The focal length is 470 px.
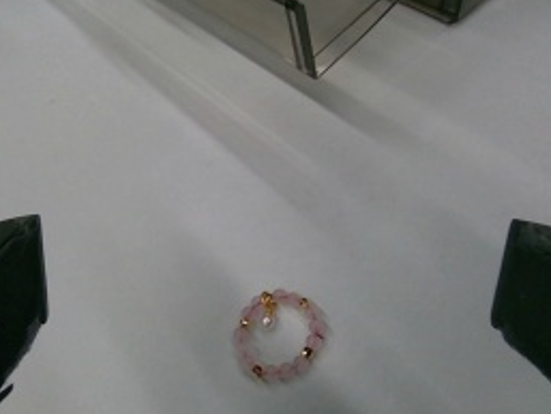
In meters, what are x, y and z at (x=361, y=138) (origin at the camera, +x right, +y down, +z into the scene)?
(0.031, -0.025, 0.176)

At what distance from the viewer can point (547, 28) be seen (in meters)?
0.19

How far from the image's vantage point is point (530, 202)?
15.5 centimetres

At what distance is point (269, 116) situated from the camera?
18.8 centimetres

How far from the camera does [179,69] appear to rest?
8.24 inches

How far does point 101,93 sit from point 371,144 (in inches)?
4.91

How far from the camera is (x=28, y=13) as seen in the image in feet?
0.83

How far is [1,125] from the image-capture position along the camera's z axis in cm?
20.8

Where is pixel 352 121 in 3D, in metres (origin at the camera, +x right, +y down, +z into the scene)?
(0.029, -0.033, 0.181)

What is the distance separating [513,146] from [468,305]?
0.06 meters

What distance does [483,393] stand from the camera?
130 millimetres

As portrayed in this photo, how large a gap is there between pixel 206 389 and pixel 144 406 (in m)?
0.02

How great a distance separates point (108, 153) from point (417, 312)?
0.434 ft

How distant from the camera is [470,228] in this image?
0.503 ft

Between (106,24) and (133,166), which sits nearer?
(133,166)

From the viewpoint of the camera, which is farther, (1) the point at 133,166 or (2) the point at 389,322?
(1) the point at 133,166

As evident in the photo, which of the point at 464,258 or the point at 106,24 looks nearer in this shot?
the point at 464,258
